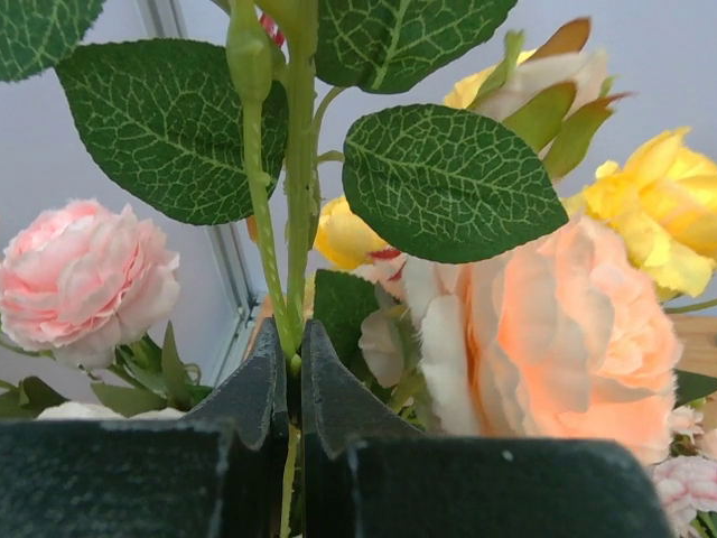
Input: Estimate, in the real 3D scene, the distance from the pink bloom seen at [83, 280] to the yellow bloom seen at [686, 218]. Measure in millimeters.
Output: I get 216mm.
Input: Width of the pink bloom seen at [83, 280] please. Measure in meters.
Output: Just about 0.074m.
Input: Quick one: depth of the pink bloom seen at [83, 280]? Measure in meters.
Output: Roughly 0.187m from the viewpoint.
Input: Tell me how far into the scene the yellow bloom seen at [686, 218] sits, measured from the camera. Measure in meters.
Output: The camera is 0.161m from the yellow bloom seen at [686, 218].
